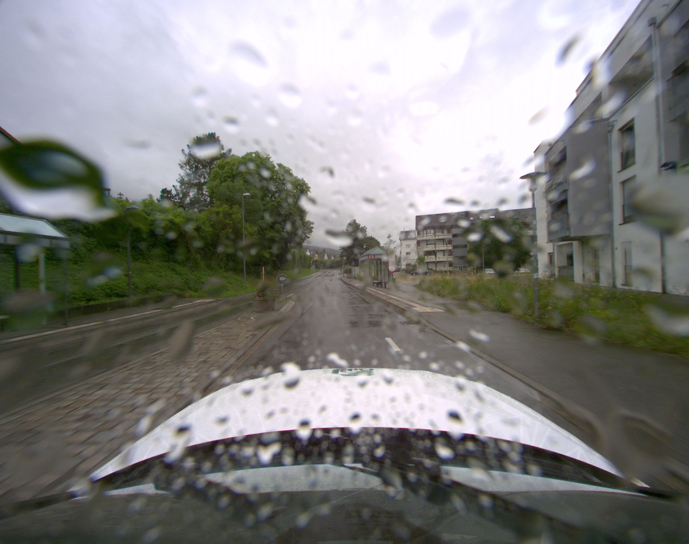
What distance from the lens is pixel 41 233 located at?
698cm

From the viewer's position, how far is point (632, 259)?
45.0 feet

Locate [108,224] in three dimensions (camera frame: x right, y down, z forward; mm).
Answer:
(-12042, -2273, 12906)

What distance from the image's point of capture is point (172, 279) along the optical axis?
590 inches

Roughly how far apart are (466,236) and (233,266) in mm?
54701

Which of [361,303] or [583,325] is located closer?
[583,325]

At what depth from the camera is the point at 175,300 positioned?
14.7 meters

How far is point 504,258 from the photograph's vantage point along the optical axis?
52977 millimetres

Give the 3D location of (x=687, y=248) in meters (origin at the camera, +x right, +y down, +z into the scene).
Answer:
(13.81, -0.88, 10.53)

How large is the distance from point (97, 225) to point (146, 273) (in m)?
3.00

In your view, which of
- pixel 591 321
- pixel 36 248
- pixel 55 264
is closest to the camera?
pixel 591 321

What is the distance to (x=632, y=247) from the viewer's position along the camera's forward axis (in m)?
13.7

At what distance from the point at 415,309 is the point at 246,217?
21348 millimetres

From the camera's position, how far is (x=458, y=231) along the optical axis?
6262cm

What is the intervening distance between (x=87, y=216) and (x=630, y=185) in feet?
89.9

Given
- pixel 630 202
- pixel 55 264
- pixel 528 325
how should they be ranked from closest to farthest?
pixel 528 325 → pixel 55 264 → pixel 630 202

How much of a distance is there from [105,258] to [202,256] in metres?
8.68

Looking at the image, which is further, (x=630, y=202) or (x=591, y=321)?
(x=630, y=202)

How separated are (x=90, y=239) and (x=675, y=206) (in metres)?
23.4

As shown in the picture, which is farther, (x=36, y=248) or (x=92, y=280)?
(x=92, y=280)

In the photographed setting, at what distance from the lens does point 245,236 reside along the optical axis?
22.4 meters

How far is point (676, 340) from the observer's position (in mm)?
4675

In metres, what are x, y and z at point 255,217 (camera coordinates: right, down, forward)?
(-9.22, -5.13, 25.38)
